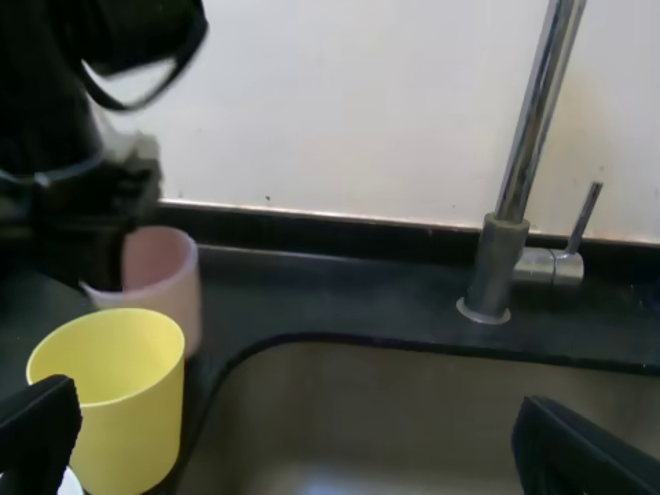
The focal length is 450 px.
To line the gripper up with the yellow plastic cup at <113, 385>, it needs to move 109 mm to the left.
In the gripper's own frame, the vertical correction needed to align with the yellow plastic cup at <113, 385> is 115 mm down.
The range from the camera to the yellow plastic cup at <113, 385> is 260 mm.
